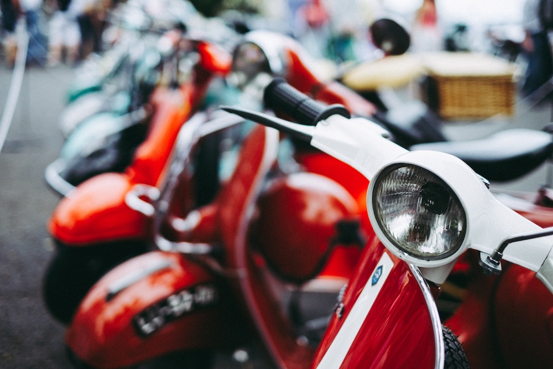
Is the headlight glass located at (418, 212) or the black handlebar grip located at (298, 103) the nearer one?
The headlight glass is nearer.
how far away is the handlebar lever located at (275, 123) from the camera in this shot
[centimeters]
98.1 centimeters or so.
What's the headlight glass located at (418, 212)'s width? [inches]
Just about 4.9 inches.
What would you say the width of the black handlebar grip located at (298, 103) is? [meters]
0.036 meters wide.
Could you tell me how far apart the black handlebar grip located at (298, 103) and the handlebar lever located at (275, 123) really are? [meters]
Roughly 0.070 meters in a straight line.
